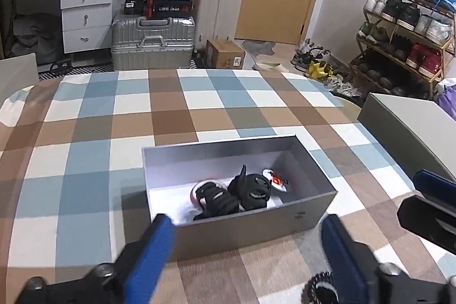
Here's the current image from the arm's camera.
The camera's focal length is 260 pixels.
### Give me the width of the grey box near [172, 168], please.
approximately 0.115m

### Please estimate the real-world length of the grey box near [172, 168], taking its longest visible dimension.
approximately 0.199m

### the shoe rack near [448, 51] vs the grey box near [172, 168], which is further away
the shoe rack

